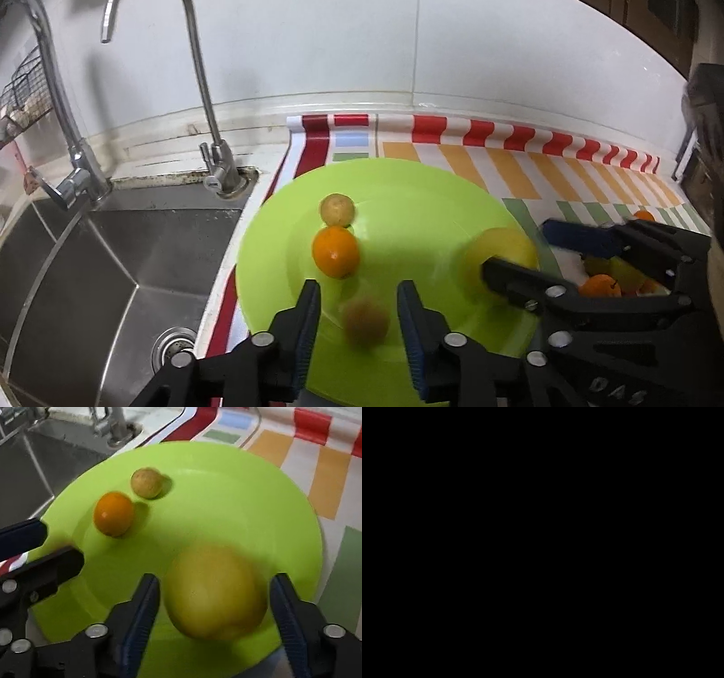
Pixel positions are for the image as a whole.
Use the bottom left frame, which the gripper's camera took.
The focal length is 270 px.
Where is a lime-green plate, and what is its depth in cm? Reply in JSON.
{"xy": [233, 490], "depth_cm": 22.7}
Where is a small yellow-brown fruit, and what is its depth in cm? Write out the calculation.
Pixel: (146, 482)
Endpoints: (130, 479), (162, 486)
Size in pixels = √((162 - 130)² + (486 - 479)²) = 33 px
Actual size ≈ 2.7 cm
Depth = focal length · actual size / size in pixels = 270 · 2.7 / 33 = 22.1 cm
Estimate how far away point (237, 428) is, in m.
0.32
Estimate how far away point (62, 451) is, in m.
0.36
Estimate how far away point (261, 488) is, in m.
0.22
